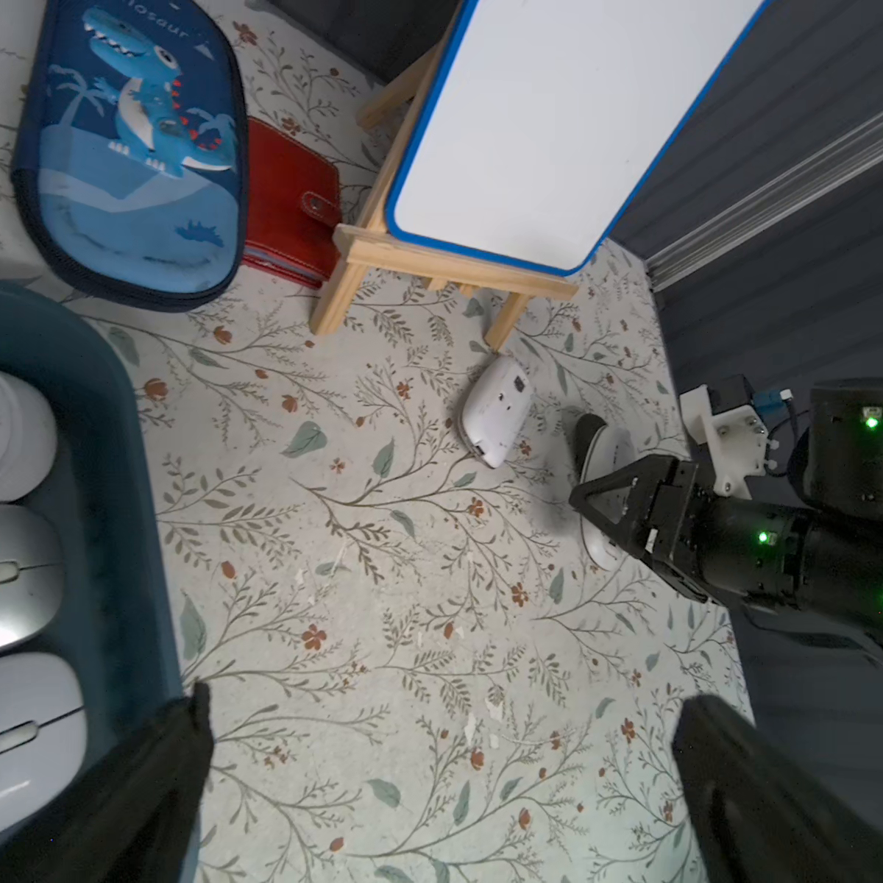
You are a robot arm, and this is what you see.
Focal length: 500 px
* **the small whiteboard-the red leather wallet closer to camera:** The small whiteboard
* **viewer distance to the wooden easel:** 28 cm
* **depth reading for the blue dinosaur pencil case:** 26 cm
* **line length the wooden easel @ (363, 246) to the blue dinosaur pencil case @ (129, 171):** 13 cm
